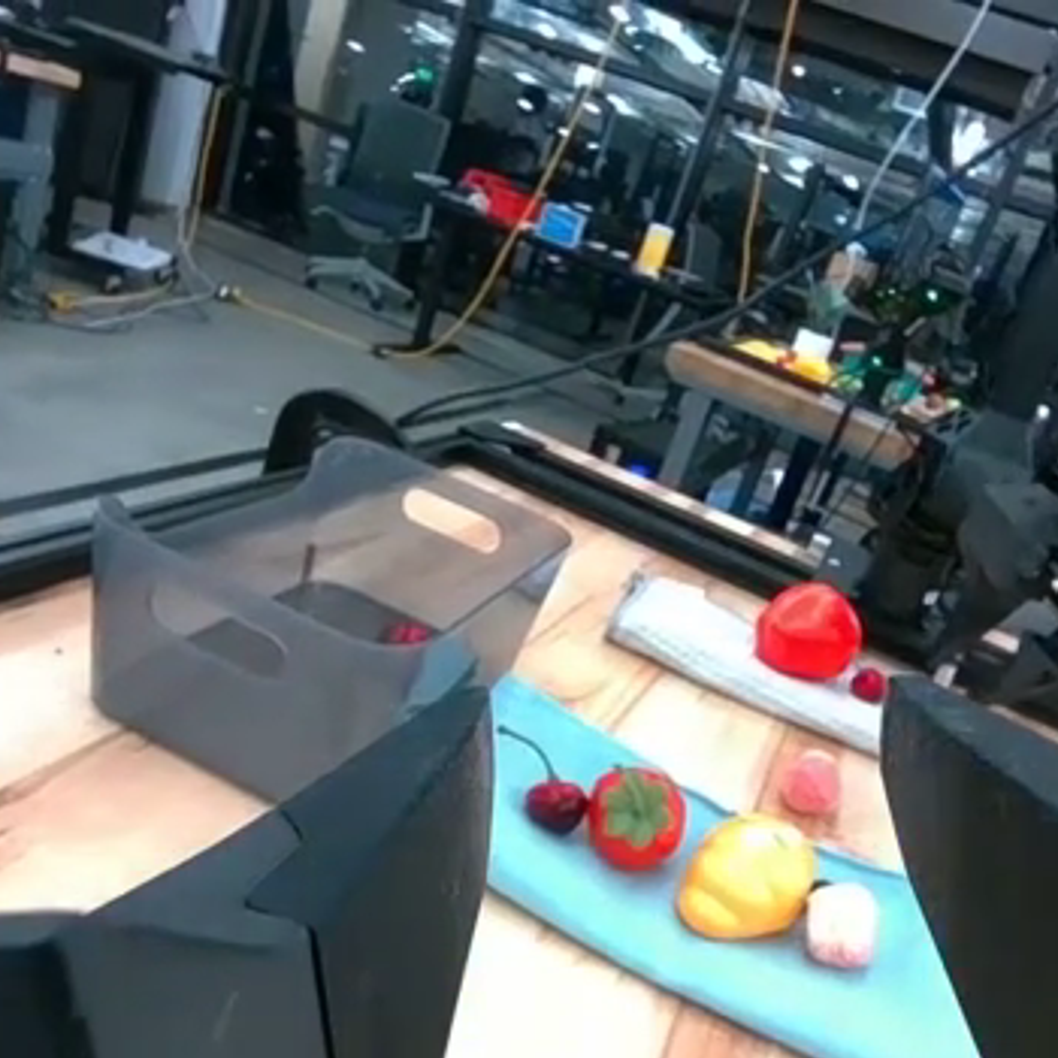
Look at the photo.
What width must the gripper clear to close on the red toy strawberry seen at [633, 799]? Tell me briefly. It's about 1.4 inches across.
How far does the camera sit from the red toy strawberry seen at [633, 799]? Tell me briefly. 14.8 inches or so.
